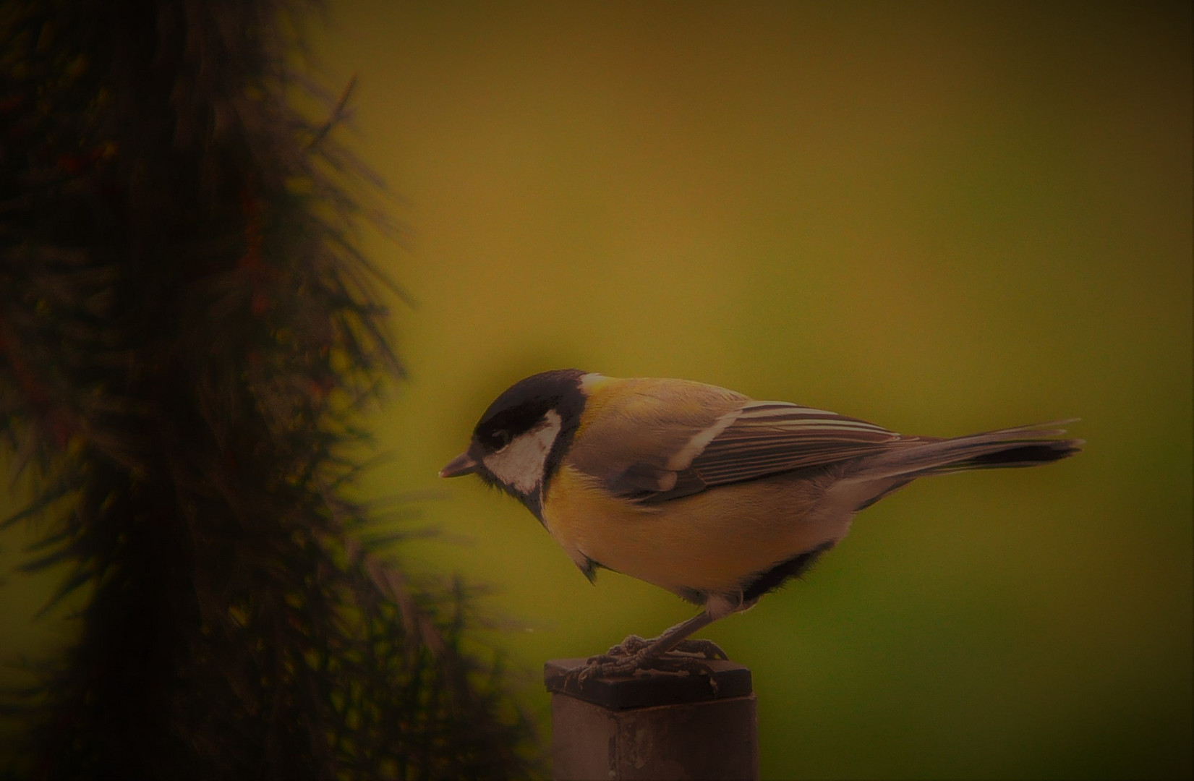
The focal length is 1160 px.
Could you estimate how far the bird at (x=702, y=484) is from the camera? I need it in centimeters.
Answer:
24.7
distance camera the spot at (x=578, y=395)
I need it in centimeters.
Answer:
25.9
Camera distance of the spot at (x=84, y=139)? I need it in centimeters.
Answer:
18.7
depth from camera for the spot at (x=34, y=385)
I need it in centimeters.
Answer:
17.9
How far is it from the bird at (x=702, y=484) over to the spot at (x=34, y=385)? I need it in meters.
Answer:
0.130
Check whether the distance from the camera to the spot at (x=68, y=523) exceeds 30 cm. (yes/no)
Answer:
no
